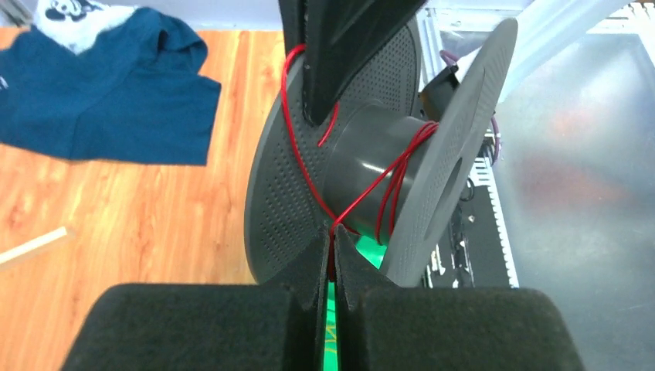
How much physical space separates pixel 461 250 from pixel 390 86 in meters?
0.363

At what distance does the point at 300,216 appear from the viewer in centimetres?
17.8

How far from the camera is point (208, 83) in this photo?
1.850 ft

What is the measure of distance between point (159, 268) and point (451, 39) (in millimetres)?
646

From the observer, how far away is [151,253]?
0.465 m

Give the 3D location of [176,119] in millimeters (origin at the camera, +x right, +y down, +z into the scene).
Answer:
(-254, -112, 537)

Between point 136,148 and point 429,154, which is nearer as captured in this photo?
point 429,154

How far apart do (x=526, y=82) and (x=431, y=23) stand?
215 millimetres

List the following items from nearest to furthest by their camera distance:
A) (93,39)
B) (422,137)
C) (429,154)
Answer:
(429,154)
(422,137)
(93,39)

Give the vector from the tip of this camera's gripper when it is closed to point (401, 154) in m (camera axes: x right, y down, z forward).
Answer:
(0.035, -0.035, 0.018)

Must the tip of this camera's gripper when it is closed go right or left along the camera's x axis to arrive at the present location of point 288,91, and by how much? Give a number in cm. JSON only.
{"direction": "left", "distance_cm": 1.8}

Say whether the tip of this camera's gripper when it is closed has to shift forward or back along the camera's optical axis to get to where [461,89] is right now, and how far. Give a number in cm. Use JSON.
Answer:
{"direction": "back", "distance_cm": 3.4}

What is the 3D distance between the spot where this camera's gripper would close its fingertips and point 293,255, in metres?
0.047

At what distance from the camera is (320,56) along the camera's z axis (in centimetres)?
13.1

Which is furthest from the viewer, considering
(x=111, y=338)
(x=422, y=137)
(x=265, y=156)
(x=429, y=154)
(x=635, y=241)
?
(x=635, y=241)

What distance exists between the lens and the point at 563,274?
0.482m

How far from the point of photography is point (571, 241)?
1.646 ft

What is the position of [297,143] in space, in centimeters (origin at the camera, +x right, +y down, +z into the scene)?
(-1.6, -2.1, 15.2)

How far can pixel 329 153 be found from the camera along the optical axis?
0.572 ft

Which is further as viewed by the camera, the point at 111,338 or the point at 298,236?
the point at 298,236

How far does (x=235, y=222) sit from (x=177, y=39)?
1.153ft

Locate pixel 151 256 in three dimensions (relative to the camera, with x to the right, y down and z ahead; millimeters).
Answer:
(-255, 94, 464)

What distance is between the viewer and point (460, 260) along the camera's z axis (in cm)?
48.2

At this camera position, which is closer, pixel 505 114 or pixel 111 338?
pixel 111 338

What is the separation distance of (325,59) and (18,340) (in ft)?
1.777

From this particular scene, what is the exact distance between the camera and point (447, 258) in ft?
1.585

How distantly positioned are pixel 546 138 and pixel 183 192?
605 millimetres
